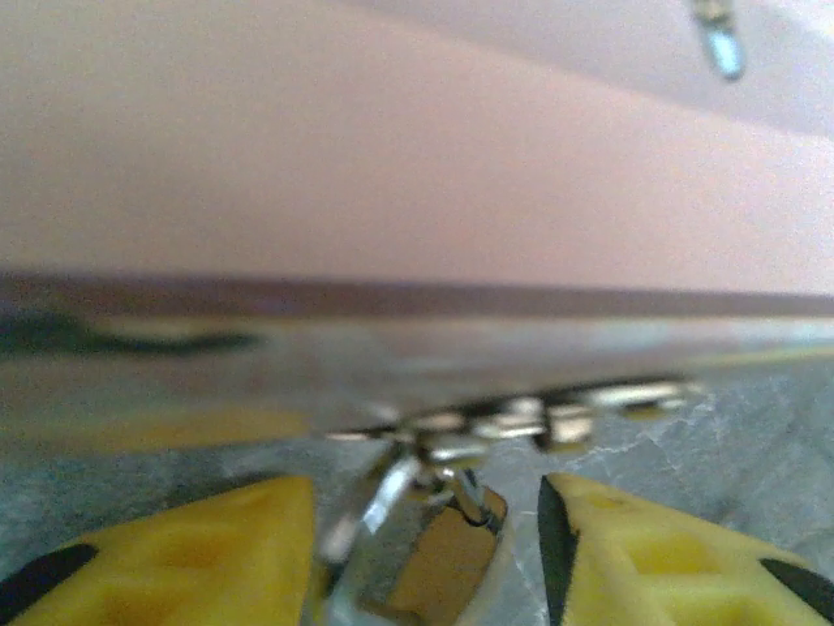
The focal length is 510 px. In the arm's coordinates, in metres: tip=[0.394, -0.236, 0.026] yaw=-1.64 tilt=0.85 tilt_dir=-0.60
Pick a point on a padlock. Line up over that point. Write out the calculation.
Padlock: pixel (450, 574)
Going straight down, the gripper lands at: (385, 498)
Offset right in the picture: about 0.015 m
Offset up in the picture: about -0.016 m
Picture right, in the arm's axes = (cos(yaw), sin(yaw)) = (cos(-1.64), sin(-1.64)) = (-0.069, -0.998)
Picture up, in the arm's axes = (-sin(yaw), cos(yaw)) = (0.998, -0.069)
Move = offset right * picture right + offset up * picture up = 0.015 * (-0.069, -0.998) + (-0.016) * (0.998, -0.069) = (-0.017, -0.014) m
New position = tip + move = (0.394, -0.236) + (-0.017, -0.014) = (0.377, -0.250) m
Distance to move = sqrt((-0.017)^2 + (-0.014)^2) = 0.022 m
Lined up to begin with (within 0.02 m)? 0.022 >= 0.02, so no
